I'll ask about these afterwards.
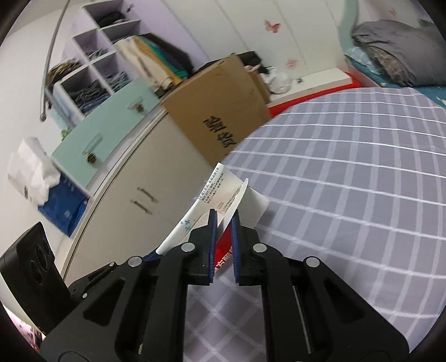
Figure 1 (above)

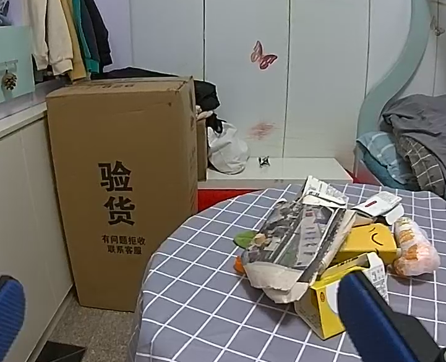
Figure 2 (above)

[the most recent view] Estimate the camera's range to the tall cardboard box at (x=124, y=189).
119.5cm
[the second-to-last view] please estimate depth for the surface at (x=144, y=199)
75.5cm
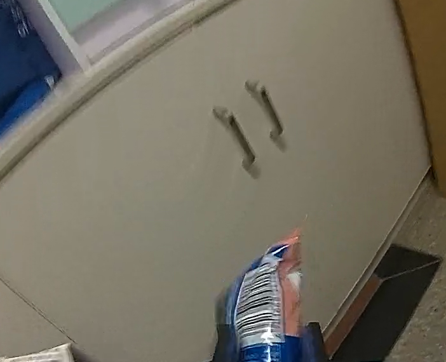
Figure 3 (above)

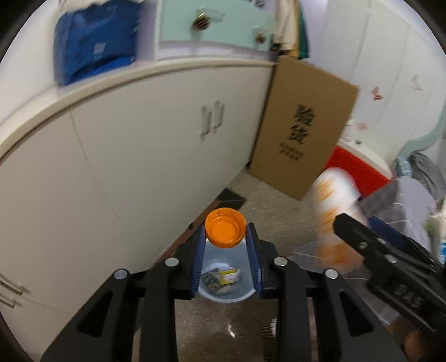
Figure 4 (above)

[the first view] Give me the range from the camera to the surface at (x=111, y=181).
63.2cm
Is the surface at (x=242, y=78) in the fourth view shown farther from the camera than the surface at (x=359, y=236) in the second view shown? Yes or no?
Yes
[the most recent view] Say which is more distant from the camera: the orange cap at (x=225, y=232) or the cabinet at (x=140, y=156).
The cabinet
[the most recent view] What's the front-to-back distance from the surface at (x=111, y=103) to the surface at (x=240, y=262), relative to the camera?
45.5cm
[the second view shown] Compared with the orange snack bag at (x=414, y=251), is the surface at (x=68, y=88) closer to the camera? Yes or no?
No
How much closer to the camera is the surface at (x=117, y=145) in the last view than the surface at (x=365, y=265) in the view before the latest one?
60.0cm
